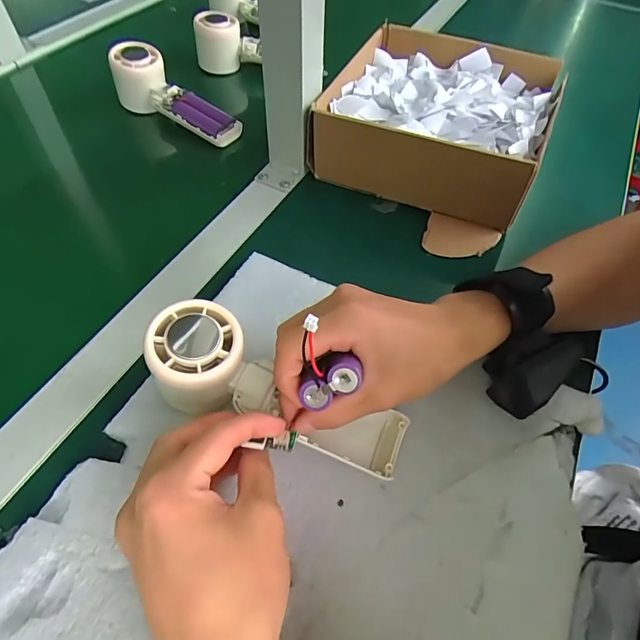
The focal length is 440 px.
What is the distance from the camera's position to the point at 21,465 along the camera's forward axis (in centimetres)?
27.3

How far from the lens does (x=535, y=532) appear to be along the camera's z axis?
0.809ft

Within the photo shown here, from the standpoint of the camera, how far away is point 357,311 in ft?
0.757

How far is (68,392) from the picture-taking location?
0.298 metres

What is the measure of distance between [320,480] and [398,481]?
4.8 centimetres

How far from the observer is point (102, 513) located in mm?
248

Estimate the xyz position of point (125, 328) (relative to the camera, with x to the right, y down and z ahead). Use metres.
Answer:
(-0.146, 0.007, 0.329)

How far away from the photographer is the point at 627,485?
0.440 meters

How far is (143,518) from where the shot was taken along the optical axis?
0.582 ft

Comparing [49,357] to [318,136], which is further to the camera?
[49,357]

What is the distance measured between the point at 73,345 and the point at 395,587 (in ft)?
1.928

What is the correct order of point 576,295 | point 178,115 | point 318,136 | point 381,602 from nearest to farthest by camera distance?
point 381,602 < point 576,295 < point 318,136 < point 178,115

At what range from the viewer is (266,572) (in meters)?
0.177

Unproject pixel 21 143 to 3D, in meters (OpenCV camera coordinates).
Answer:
(-0.426, -0.252, 0.622)

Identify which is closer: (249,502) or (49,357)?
(249,502)

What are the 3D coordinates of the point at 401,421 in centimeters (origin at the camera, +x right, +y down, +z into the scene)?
(5.1, 6.4, 27.4)

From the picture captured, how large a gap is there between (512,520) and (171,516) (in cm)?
19.0

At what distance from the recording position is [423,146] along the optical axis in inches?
14.48

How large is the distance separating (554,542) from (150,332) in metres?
0.257

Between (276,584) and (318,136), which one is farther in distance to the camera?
(318,136)

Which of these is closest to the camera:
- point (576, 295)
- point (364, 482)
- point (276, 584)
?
point (276, 584)

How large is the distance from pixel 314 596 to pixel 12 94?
0.707 meters

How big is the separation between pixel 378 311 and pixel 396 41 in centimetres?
42.6
